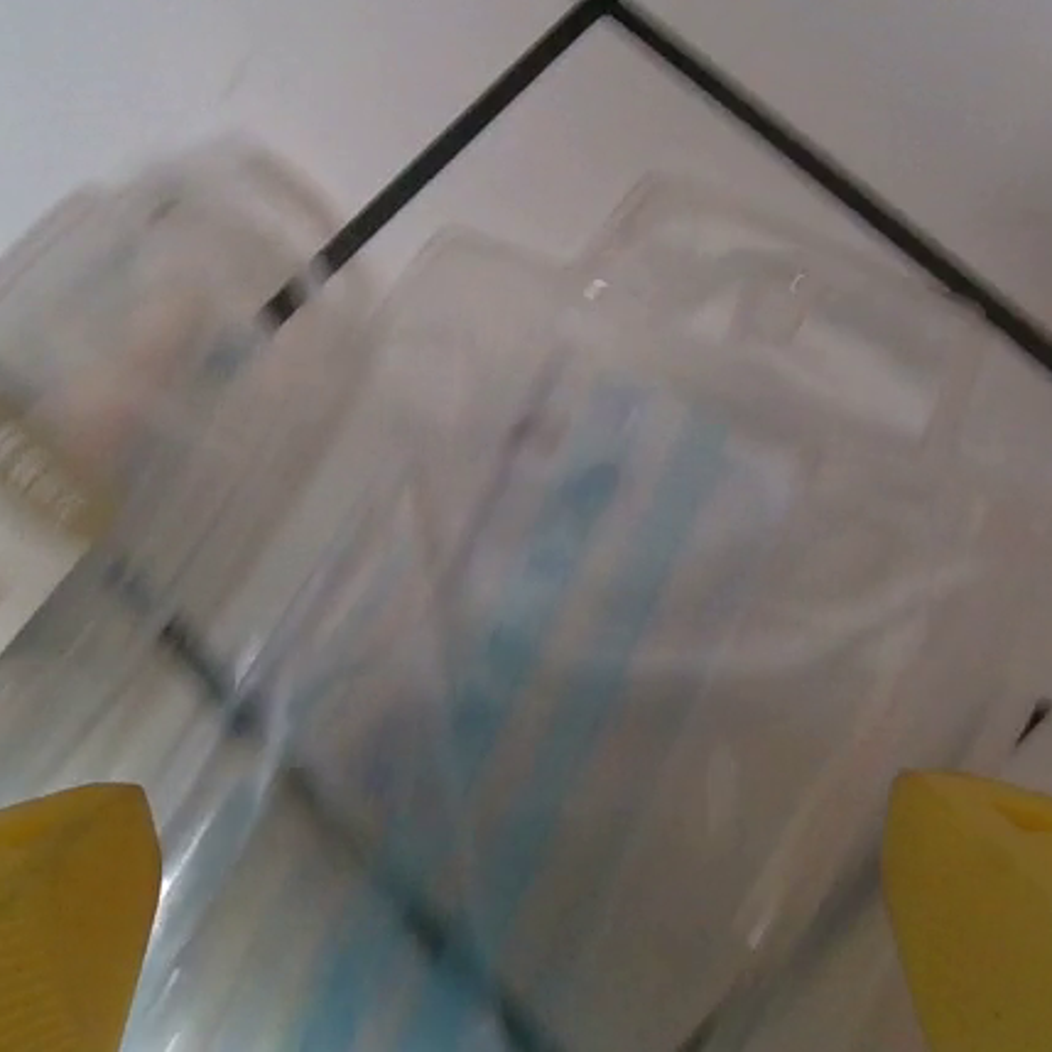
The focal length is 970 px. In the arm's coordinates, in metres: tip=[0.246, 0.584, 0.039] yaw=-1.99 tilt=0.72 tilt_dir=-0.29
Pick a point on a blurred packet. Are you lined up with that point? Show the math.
Blurred packet: at (570, 663)
Going straight down, the gripper lands at: (536, 811)
Offset right in the image ≈ 0.005 m
Offset up in the image ≈ 0.016 m
Image right, in the arm's axes = (cos(yaw), sin(yaw)) = (cos(-1.99), sin(-1.99)) = (-0.407, -0.913)
Image up, in the arm's axes = (-sin(yaw), cos(yaw)) = (0.913, -0.407)
Move = offset right × image right + offset up × image up = 0.005 × (-0.407, -0.913) + 0.016 × (0.913, -0.407) = (0.013, -0.011) m
Goal = tip + move = (0.246, 0.584) + (0.013, -0.011) = (0.259, 0.573) m
Length of the move = √(0.013² + (-0.011)²) = 0.017 m
Lined up (within 0.02 m)? 0.017 < 0.02, so yes
